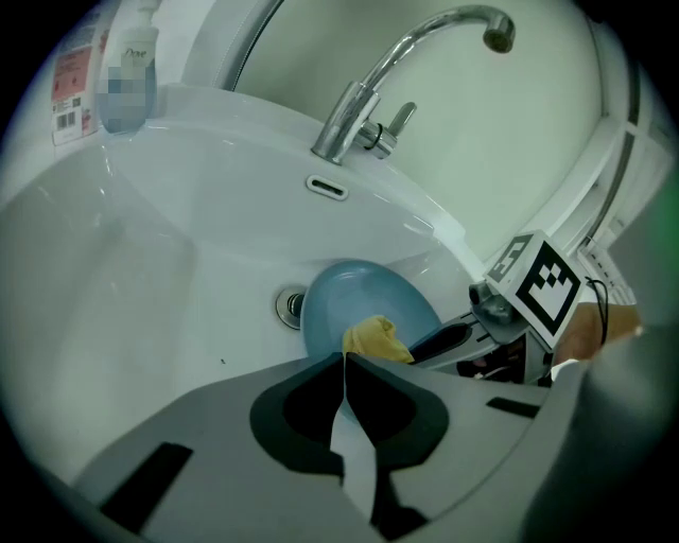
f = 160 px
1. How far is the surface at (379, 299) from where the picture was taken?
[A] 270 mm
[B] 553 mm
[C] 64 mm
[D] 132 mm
[A]
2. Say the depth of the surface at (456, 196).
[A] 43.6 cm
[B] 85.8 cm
[A]
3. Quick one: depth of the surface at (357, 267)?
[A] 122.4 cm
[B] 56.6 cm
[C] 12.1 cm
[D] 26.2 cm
[D]
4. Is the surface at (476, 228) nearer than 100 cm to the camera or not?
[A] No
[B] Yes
[B]
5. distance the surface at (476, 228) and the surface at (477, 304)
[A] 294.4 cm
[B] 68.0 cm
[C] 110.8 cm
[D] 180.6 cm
[B]
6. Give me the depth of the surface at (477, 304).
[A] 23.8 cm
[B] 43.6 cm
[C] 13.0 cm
[C]
